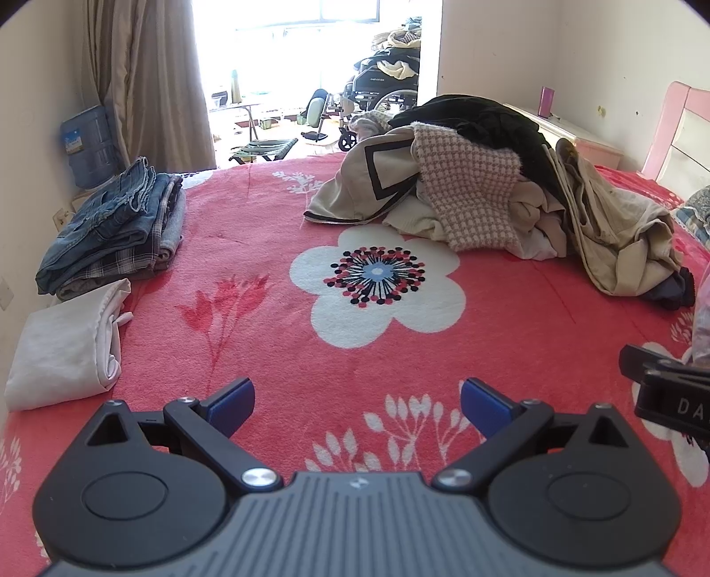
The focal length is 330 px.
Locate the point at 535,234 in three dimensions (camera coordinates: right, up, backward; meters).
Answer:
(0.260, 0.103, -0.429)

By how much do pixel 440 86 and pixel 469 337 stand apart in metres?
1.99

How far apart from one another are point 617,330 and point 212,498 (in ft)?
1.40

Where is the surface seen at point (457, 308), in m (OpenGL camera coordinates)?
(0.103, -0.004, -0.331)

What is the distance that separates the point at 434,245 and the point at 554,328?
18.3 cm

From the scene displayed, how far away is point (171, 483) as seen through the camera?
5.3 cm

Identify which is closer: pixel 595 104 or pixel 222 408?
pixel 222 408

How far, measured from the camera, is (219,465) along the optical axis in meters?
0.06

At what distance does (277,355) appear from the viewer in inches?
11.36

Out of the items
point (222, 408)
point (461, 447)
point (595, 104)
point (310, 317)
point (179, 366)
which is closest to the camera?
point (222, 408)

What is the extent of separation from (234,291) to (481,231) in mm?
315

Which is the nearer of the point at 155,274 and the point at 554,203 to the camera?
the point at 155,274

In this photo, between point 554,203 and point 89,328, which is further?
point 554,203

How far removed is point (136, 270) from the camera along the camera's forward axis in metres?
0.35

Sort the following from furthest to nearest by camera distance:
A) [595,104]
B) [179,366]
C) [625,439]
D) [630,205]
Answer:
1. [595,104]
2. [630,205]
3. [179,366]
4. [625,439]

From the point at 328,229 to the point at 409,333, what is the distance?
0.20m

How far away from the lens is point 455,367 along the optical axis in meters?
0.28

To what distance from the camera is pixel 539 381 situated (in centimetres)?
26.2

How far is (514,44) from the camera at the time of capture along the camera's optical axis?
4.727ft

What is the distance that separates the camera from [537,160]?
420 millimetres

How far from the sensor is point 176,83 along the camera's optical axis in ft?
3.88

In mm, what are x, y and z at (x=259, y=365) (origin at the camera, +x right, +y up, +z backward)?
(-86, -53, -280)

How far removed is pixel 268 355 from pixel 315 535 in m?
0.25
